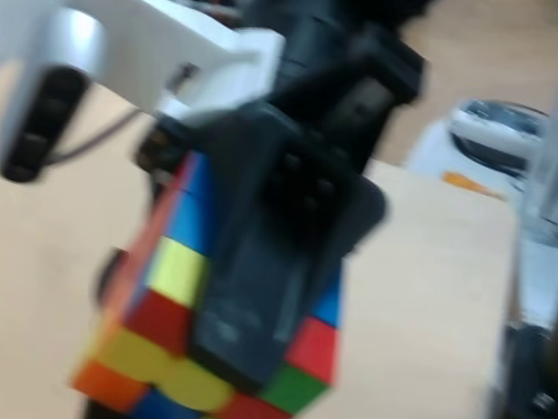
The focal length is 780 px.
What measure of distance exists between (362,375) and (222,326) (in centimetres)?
39.5

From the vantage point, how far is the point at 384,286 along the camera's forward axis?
2.112 feet

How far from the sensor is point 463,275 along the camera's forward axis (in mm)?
673

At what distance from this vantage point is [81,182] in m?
0.693

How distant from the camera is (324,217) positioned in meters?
0.213

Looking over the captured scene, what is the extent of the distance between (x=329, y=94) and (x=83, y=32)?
0.321 feet

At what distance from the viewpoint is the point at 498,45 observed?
3036 millimetres

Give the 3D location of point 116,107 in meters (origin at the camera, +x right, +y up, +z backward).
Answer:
(-0.168, 0.106, -0.807)

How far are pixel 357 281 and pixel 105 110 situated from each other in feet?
1.082

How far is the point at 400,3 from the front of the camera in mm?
285

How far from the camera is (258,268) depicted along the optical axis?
0.196 metres

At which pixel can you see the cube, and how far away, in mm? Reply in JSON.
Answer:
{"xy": [156, 279], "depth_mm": 181}

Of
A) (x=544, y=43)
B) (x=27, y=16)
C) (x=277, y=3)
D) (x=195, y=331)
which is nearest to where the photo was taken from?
(x=195, y=331)

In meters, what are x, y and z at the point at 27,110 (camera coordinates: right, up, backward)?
(-0.084, 0.033, -0.260)

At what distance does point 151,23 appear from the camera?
0.266 meters

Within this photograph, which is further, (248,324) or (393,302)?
(393,302)

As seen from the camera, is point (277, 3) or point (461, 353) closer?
point (277, 3)

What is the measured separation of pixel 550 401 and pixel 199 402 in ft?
1.108
